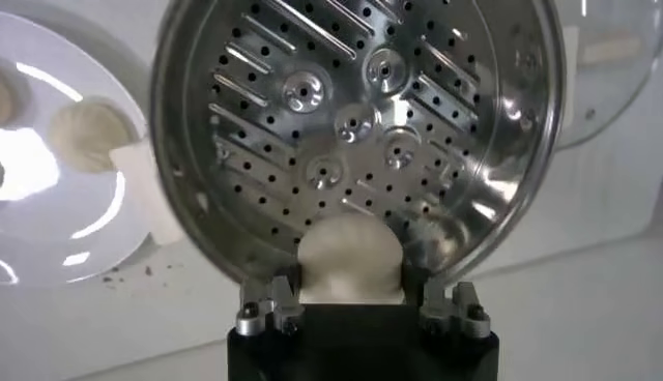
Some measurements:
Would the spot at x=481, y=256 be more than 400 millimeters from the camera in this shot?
No
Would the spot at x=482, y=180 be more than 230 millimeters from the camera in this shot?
Yes
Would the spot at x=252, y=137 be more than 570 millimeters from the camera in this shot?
No
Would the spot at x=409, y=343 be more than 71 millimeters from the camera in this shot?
Yes
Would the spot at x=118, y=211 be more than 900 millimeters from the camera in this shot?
No
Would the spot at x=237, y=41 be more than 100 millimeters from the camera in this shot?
Yes
